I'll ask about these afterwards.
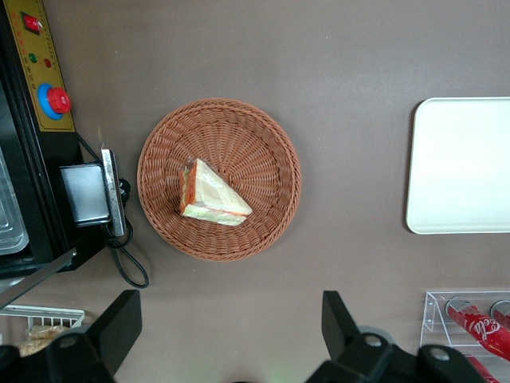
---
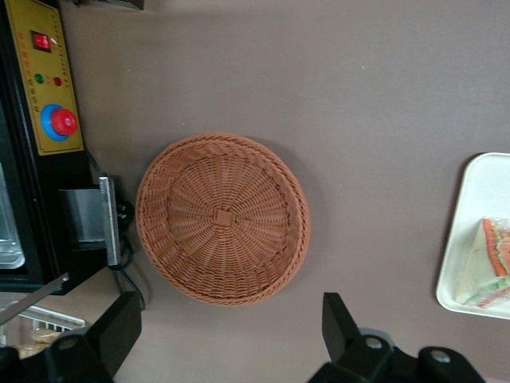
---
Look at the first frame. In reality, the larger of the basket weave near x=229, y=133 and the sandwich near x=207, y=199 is the basket weave.
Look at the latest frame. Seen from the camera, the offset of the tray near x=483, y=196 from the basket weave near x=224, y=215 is 40.5 centimeters right, 3.4 centimeters up and 6.1 centimeters back.
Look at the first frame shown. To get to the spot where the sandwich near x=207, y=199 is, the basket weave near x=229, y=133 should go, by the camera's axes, 2.6 centimeters left, 12.1 centimeters down and 7.4 centimeters back.
